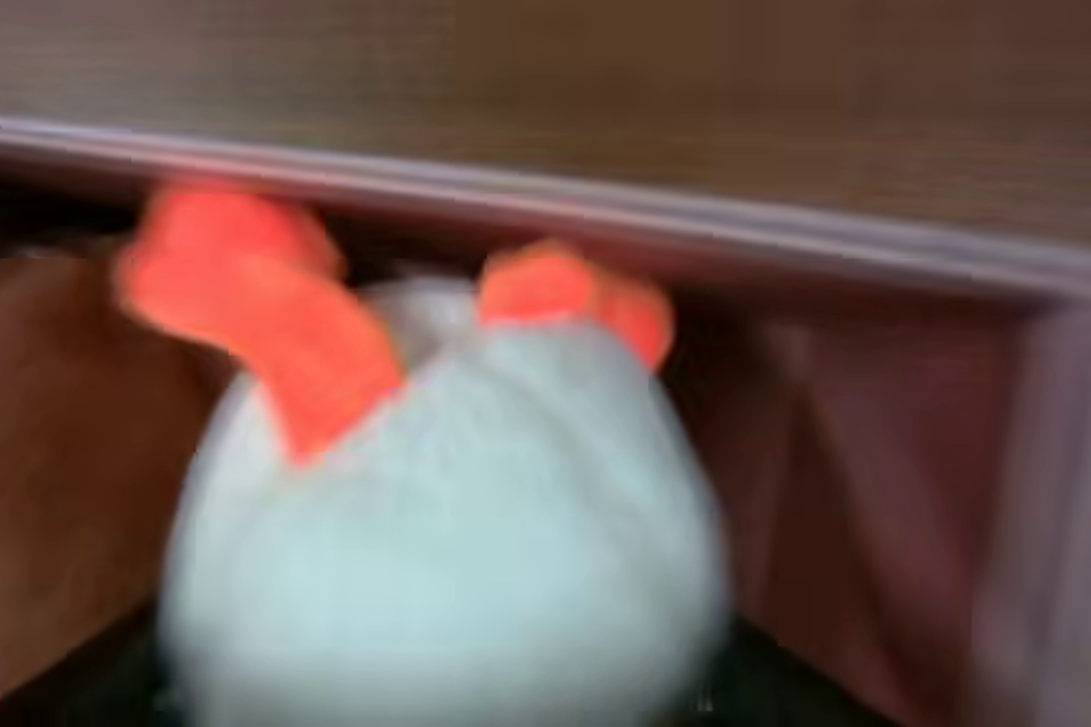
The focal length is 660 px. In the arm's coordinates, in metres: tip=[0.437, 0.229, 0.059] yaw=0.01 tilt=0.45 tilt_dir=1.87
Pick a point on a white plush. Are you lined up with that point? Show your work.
White plush: pixel (445, 528)
Where the gripper would land: (447, 601)
Gap right in the picture ≈ 0.002 m
Gap up in the picture ≈ 0.016 m
Picture right, in the arm's axes = (cos(yaw), sin(yaw)) = (cos(0.01), sin(0.01)) = (1.000, 0.010)
Picture up, in the arm's axes = (-sin(yaw), cos(yaw)) = (-0.010, 1.000)
Move = gap right * picture right + gap up * picture up = 0.002 * (1.000, 0.010) + 0.016 * (-0.010, 1.000) = (0.002, 0.016) m
New position = tip + move = (0.437, 0.229) + (0.002, 0.016) = (0.439, 0.245) m
Length of the move = sqrt(0.002^2 + 0.016^2) = 0.016 m
Lined up (within 0.02 m)? 0.016 < 0.02, so yes
